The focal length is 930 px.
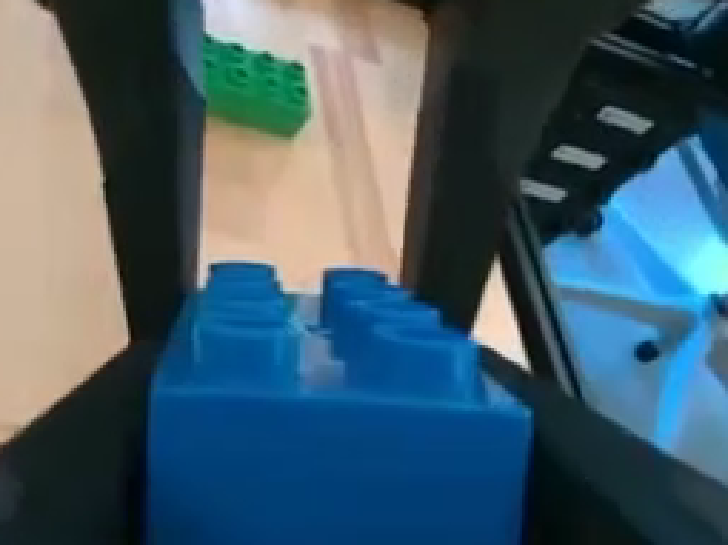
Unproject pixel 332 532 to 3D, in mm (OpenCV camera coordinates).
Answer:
(-3, 22, 80)

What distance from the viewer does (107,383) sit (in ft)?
0.29

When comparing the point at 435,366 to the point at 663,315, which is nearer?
the point at 435,366

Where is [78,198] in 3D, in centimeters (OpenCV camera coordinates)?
(-11.6, -3.0, 36.0)

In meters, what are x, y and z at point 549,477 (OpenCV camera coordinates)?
(0.015, 0.017, 0.081)

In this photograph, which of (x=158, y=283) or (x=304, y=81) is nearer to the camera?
(x=158, y=283)

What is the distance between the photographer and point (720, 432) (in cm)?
178.5

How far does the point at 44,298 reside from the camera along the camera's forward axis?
32.8cm

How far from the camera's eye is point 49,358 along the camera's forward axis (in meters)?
0.32

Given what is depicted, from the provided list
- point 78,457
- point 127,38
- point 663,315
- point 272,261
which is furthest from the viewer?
point 663,315

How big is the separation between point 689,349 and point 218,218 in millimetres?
1616

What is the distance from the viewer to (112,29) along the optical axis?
13.1 centimetres

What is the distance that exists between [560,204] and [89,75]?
661mm

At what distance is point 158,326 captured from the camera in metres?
0.14

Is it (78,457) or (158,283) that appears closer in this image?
(78,457)

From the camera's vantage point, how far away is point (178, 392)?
7.7 cm

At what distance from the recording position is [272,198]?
42.4cm

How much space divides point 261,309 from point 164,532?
26 mm

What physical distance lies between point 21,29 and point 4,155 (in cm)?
7.5

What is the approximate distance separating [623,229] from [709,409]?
0.44 metres

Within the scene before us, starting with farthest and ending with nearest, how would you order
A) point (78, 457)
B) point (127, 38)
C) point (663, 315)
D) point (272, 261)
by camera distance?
point (663, 315), point (272, 261), point (127, 38), point (78, 457)

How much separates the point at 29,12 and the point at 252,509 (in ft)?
1.24

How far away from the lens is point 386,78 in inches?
20.75
